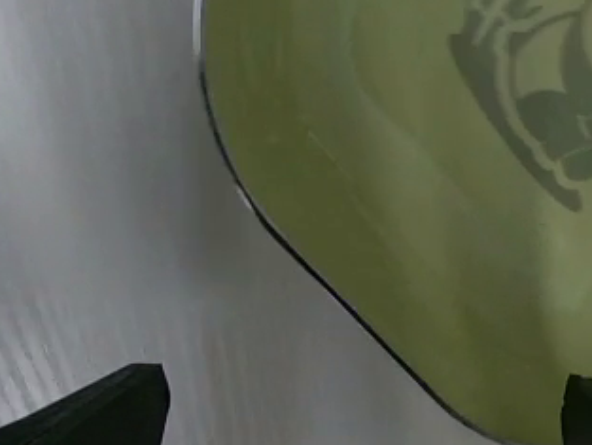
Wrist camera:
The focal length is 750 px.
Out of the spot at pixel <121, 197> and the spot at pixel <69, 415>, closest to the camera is the spot at pixel <69, 415>.
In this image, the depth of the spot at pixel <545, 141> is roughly 0.167 m.
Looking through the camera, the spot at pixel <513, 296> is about 0.176 m away.
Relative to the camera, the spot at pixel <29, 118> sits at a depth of 0.162 m.
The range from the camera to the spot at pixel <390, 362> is 0.184 m.
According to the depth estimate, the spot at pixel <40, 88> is 0.160 m from the camera.
